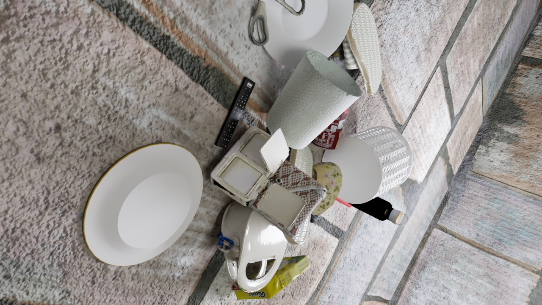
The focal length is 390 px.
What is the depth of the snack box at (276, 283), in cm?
99.6
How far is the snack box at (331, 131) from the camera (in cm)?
96.4
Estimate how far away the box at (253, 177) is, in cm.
71.7
